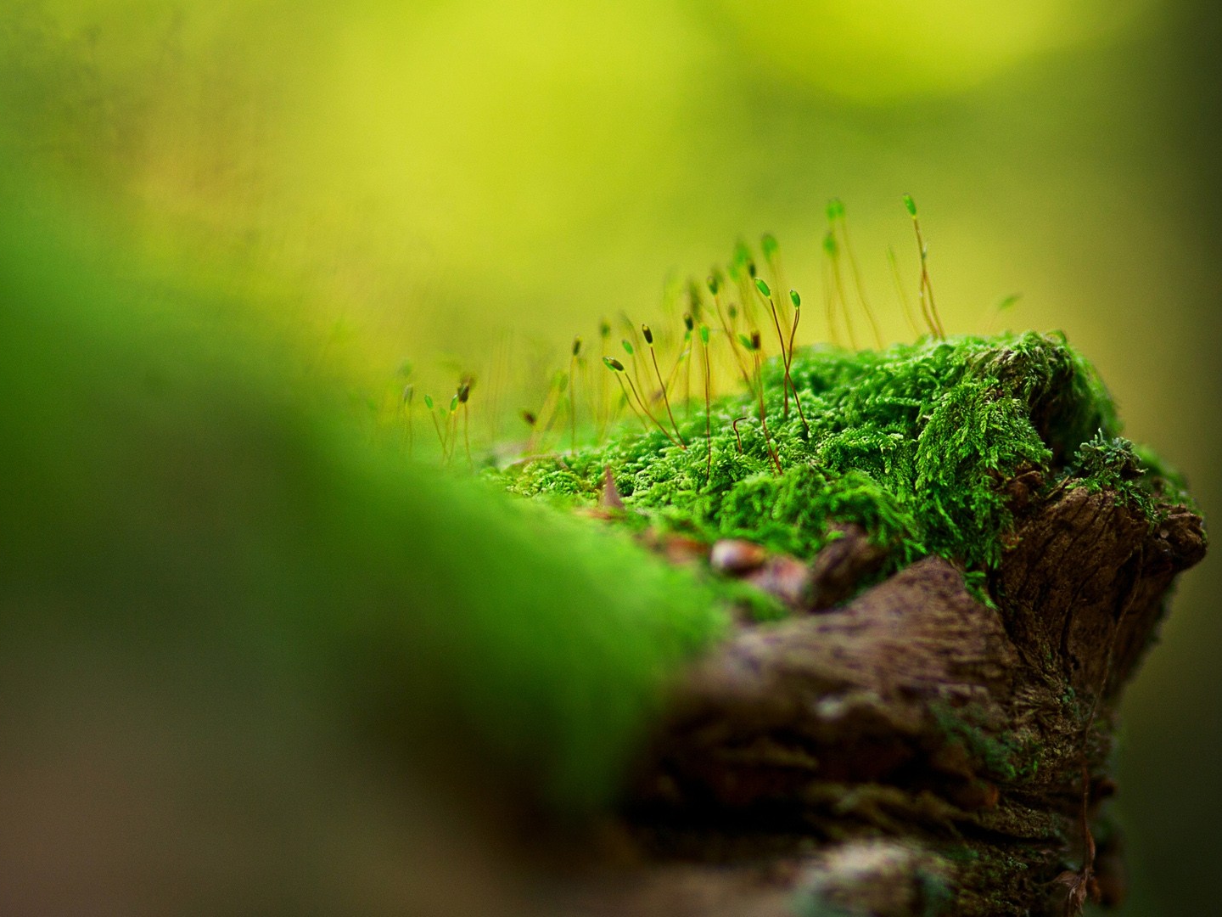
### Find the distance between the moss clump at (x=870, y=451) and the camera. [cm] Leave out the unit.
23.1

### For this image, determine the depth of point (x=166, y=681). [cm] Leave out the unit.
13.5

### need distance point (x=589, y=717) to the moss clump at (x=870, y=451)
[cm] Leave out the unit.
11.1

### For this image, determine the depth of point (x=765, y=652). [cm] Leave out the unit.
17.3

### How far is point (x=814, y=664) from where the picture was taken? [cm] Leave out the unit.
17.5

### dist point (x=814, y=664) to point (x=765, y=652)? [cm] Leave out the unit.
1.0

